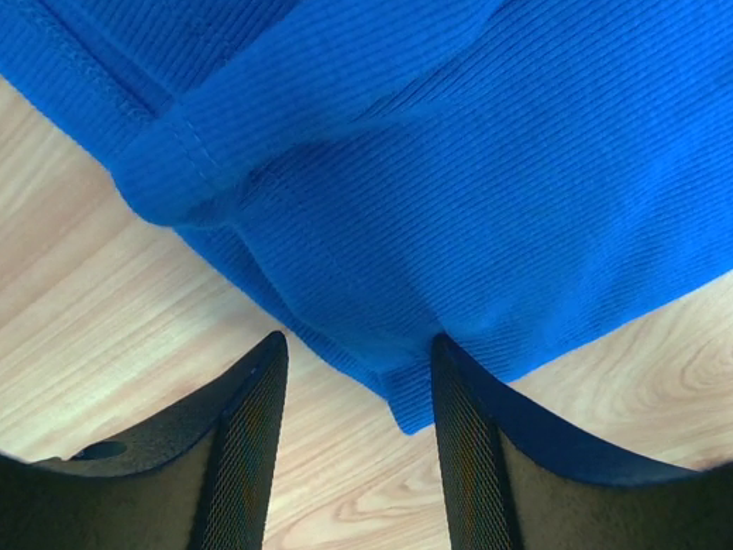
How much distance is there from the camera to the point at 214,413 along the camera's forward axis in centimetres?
9.0

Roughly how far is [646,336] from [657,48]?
0.08 metres

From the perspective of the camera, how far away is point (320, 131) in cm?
11.0

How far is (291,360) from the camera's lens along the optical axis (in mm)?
160

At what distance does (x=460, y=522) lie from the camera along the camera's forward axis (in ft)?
0.35

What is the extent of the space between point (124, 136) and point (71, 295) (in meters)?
0.05

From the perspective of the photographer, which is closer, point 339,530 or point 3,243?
point 3,243

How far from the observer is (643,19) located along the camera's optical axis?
104mm

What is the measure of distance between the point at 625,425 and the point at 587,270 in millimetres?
72

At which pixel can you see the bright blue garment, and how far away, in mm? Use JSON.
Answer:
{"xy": [494, 143], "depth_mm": 118}

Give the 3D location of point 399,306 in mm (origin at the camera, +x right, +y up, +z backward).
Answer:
(8, -8, -138)

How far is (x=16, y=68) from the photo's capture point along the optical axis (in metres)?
0.11

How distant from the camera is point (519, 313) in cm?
14.3

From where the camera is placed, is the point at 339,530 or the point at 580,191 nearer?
the point at 580,191

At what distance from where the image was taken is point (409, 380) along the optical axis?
0.16 m

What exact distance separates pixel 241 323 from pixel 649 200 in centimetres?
10.7

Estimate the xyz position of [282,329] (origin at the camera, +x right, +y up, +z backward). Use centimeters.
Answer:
(-2.3, -1.5, -15.3)

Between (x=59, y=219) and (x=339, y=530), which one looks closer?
(x=59, y=219)
